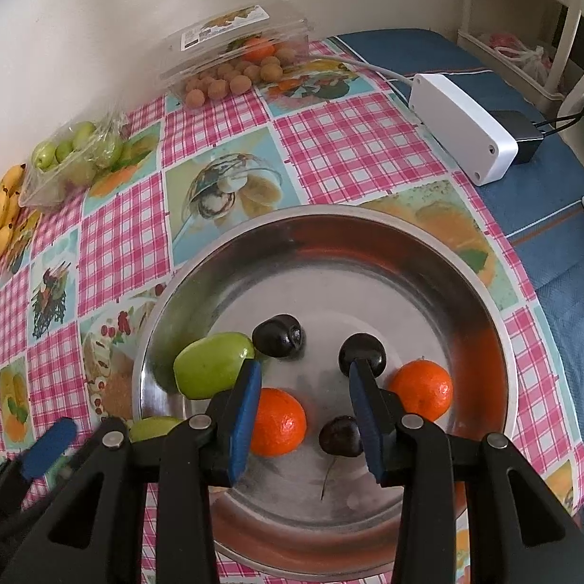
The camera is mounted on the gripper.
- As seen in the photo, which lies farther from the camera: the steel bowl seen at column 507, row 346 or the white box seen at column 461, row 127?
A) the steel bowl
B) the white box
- B
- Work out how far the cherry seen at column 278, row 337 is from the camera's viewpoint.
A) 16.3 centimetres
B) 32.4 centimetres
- A
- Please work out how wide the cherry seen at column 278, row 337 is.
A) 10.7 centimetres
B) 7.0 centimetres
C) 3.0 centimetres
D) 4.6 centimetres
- C
